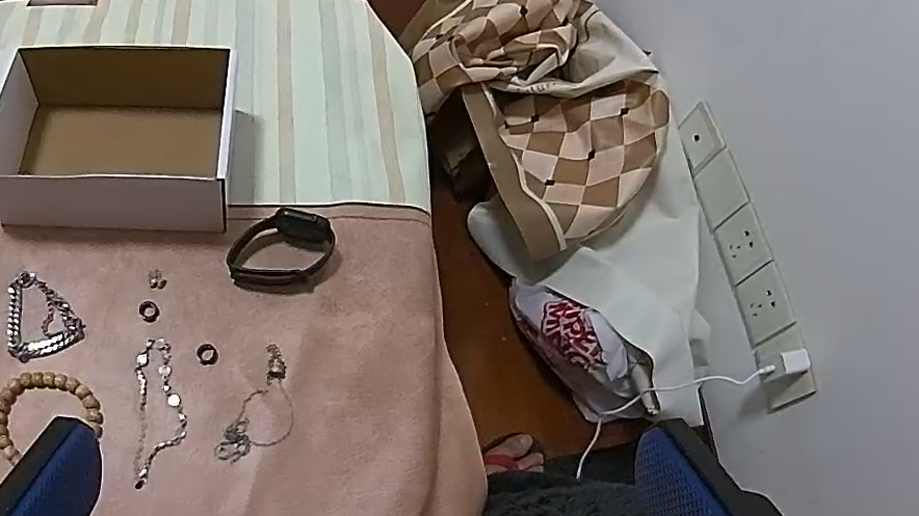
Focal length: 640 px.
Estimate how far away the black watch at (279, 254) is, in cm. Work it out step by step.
True span ≈ 7.6 cm
Endpoints: (234, 281), (330, 224)
Apparent span = √((330 − 234)² + (281 − 224)²) = 112 px
Depth = focal length × true span / apparent span = 640 × 7.6 / 112 = 43.4 cm
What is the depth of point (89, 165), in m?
0.457
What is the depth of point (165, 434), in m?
0.378
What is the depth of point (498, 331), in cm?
92.5
